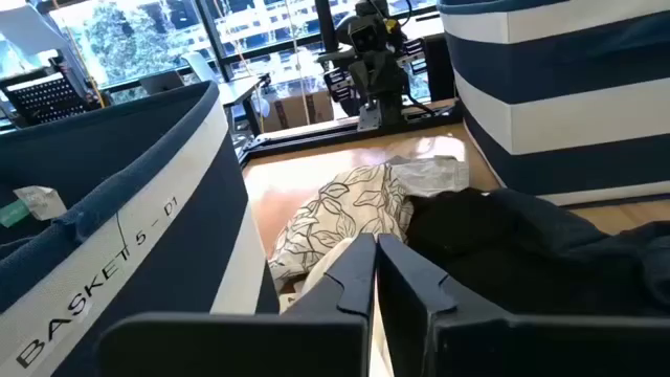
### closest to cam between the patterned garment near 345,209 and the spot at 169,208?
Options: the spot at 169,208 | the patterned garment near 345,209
the spot at 169,208

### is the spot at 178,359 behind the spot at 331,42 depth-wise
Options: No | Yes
No

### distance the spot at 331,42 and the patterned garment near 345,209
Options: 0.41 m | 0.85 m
0.85 m

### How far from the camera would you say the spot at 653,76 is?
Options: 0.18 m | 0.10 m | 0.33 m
0.33 m

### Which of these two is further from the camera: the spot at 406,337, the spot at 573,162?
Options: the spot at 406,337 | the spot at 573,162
the spot at 573,162

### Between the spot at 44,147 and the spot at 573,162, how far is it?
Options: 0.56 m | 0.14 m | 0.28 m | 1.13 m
0.56 m

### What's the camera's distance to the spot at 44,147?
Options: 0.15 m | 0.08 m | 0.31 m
0.31 m

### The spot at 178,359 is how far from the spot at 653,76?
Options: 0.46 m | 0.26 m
0.46 m

